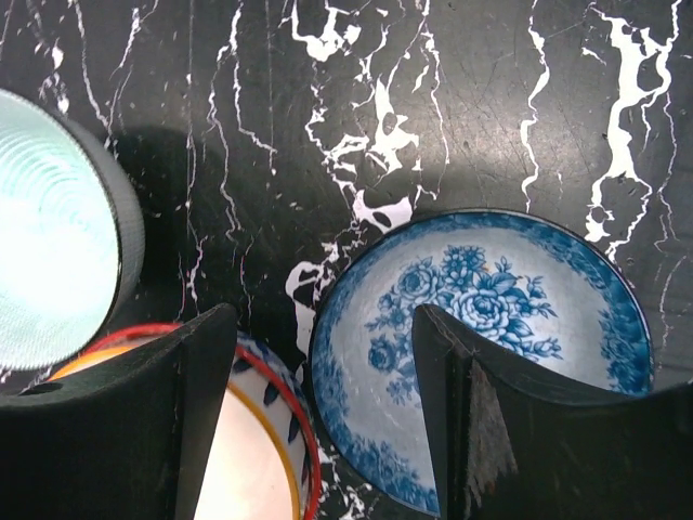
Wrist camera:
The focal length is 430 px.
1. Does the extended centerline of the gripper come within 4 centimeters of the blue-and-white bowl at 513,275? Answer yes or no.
No
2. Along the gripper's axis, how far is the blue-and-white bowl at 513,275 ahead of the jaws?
2.6 centimeters
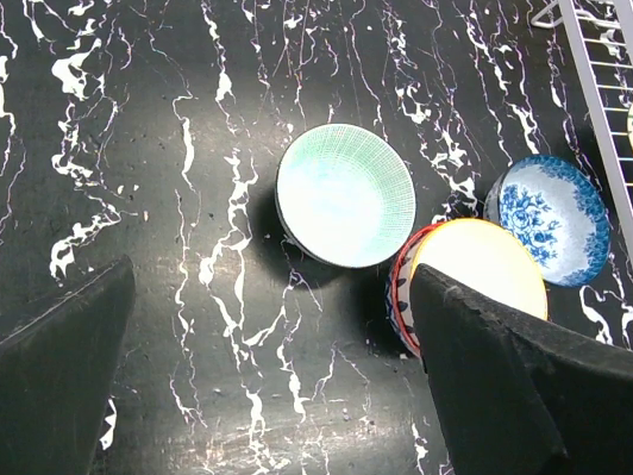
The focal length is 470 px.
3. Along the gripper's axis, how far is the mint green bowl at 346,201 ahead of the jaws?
16.7 centimeters
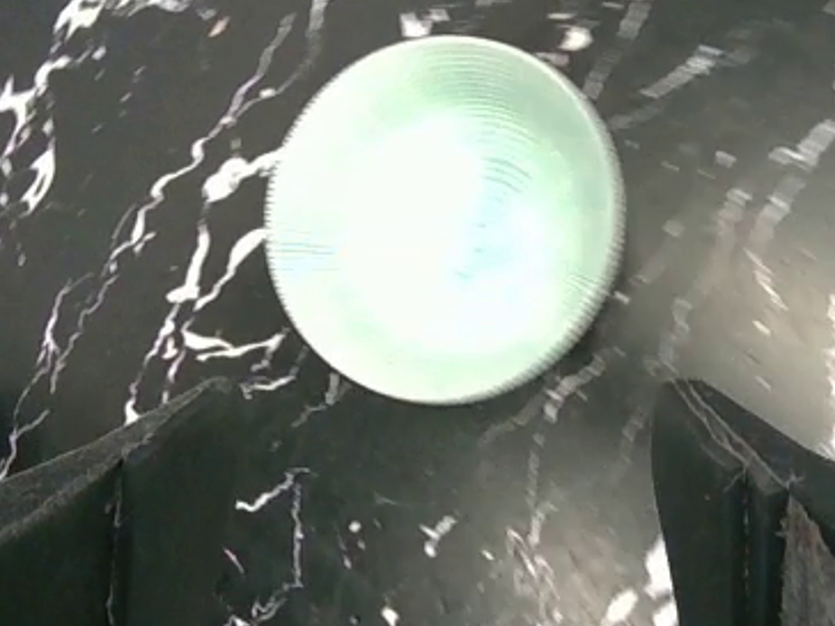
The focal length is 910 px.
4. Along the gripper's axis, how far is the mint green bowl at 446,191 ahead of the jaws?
14.0 centimeters
